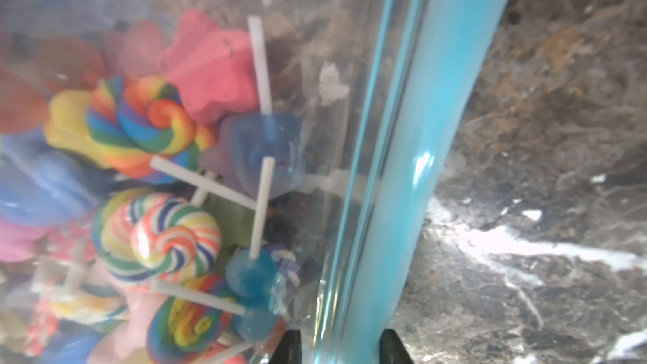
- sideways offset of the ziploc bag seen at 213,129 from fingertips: left: 3.1 cm
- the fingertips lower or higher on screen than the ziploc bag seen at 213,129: lower
